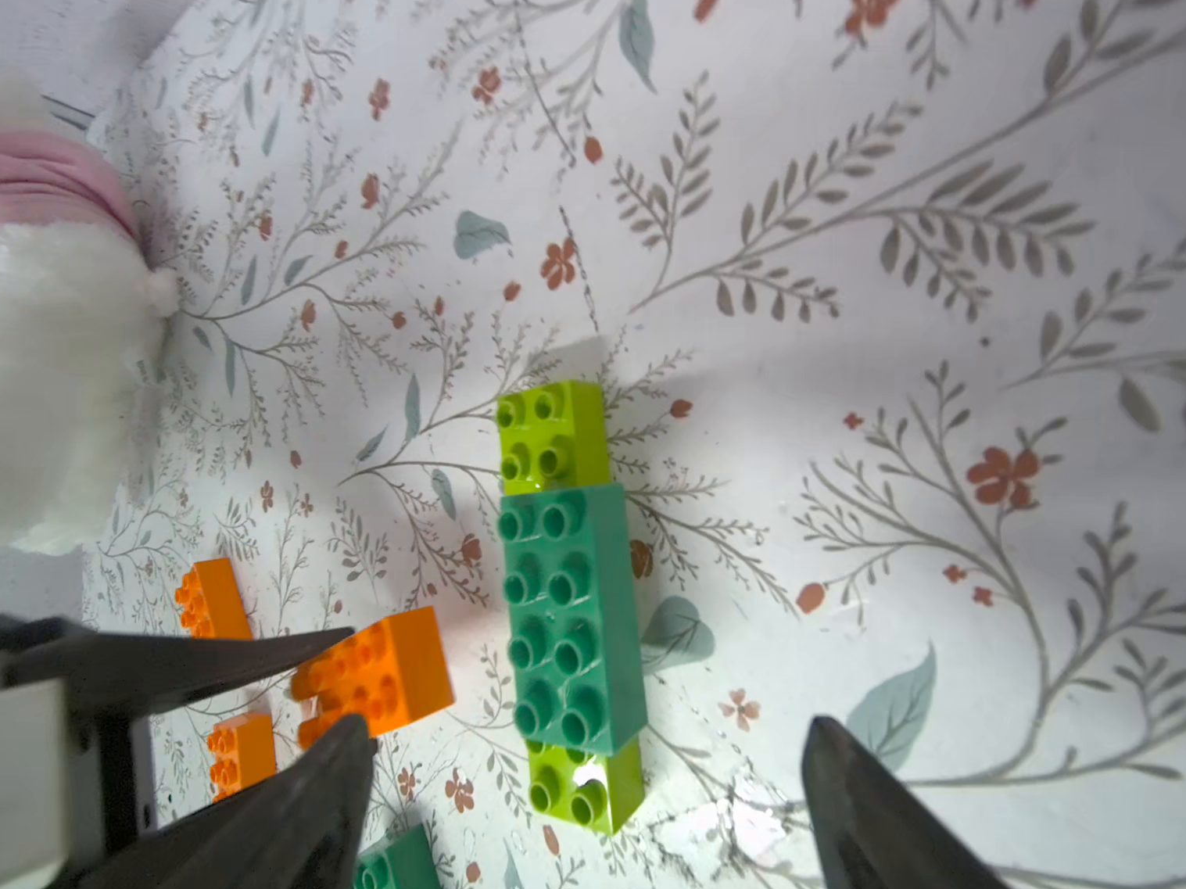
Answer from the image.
Would the orange brick at 383,677 need a longer hook than the plush toy to pull it in to the camera? no
If the dark green lego brick at 571,586 and the plush toy swapped places, on which side of the dark green lego brick at 571,586 would the plush toy then be in the image, left or right? right
Which way, right or left in the image, would the plush toy be shoved if the lime green brick at 555,452 were pushed straight into it? left
Turn the picture a quarter turn counterclockwise: would the dark green lego brick at 571,586 be above or below the orange brick at 383,677? above
